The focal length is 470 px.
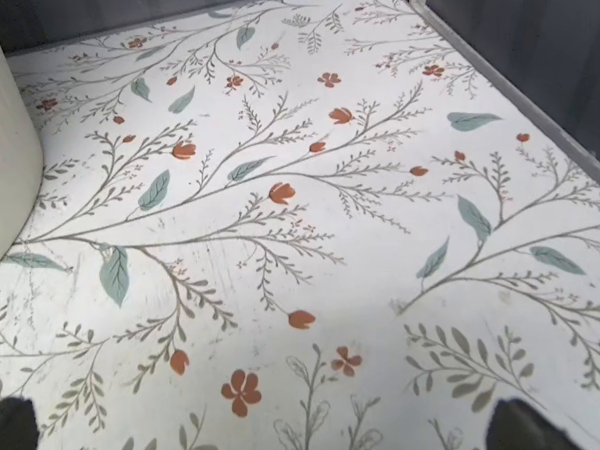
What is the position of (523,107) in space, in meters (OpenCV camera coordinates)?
(0.142, -0.072, 0.304)

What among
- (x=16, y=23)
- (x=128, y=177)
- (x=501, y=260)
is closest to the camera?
(x=501, y=260)

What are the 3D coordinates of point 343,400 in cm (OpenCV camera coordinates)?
(1.6, 6.5, 20.2)

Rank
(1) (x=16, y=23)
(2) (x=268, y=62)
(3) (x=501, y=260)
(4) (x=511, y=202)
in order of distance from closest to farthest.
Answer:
(3) (x=501, y=260)
(4) (x=511, y=202)
(2) (x=268, y=62)
(1) (x=16, y=23)

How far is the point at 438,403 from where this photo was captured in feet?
0.656

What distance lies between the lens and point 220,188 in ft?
0.895

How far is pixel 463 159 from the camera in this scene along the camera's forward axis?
0.916 ft

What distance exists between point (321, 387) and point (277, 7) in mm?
316

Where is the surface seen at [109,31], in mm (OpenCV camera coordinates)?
(-187, -176, 422)

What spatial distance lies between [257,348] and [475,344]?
0.094 meters

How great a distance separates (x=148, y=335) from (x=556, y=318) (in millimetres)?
182

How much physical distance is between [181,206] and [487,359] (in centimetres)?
16.8

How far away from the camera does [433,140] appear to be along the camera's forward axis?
29.0 centimetres

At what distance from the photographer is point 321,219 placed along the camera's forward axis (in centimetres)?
25.7

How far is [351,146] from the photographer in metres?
0.290

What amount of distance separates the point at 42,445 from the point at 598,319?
0.238 m

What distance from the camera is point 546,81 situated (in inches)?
13.99

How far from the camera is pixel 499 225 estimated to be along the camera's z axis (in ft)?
0.822

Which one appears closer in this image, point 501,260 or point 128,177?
point 501,260

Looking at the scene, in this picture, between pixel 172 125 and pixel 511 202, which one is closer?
pixel 511 202

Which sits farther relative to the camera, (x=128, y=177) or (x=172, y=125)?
(x=172, y=125)

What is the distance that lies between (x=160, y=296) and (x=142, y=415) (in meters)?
0.052

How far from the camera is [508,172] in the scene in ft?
0.889
